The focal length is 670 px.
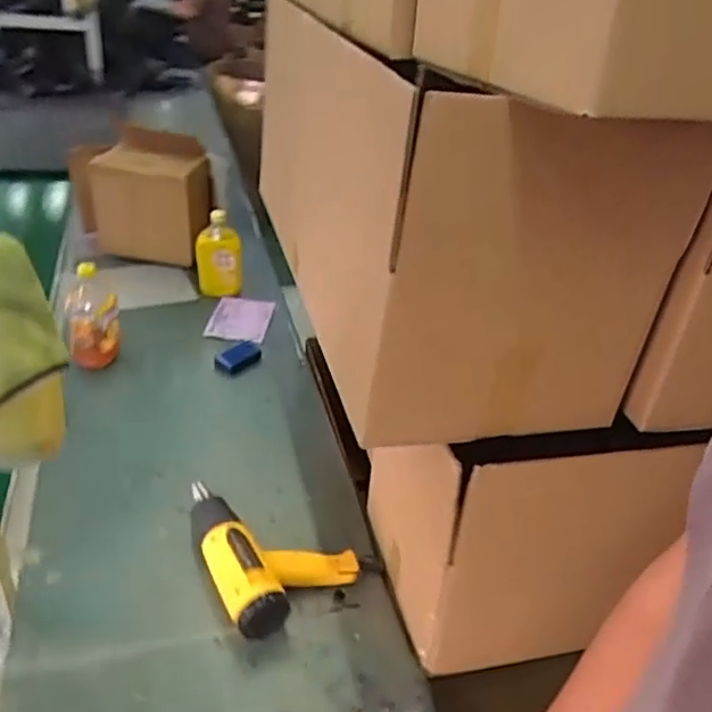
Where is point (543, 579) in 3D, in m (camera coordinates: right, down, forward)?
(0.212, 0.254, 0.765)

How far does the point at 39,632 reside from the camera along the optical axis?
0.835 m

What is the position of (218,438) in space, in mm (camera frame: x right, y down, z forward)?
(-233, 140, 1147)

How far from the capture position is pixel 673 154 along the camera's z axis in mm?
576

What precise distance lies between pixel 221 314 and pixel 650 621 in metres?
1.181

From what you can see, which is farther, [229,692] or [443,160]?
[229,692]

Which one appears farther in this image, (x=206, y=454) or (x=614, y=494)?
(x=206, y=454)

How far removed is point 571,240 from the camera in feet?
1.970

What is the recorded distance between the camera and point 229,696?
0.801 metres

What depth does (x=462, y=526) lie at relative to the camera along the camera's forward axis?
0.726 meters

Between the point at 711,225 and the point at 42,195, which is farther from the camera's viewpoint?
the point at 42,195

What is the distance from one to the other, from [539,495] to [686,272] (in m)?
0.267

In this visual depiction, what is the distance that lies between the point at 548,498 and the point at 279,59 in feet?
2.529

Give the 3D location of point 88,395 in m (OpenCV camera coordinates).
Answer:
(-0.444, 0.065, 1.116)

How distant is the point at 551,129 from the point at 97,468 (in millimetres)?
839

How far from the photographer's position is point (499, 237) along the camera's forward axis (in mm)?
579

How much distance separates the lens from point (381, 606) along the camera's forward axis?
91.8 cm

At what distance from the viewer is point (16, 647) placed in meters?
0.812

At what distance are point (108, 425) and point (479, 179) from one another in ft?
2.582

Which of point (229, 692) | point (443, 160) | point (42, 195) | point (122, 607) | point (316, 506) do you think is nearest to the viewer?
point (443, 160)

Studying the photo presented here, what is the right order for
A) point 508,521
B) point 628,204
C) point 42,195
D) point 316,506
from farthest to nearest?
point 42,195, point 316,506, point 508,521, point 628,204

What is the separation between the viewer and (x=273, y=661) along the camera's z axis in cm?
84.5

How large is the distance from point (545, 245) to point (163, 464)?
2.424 feet
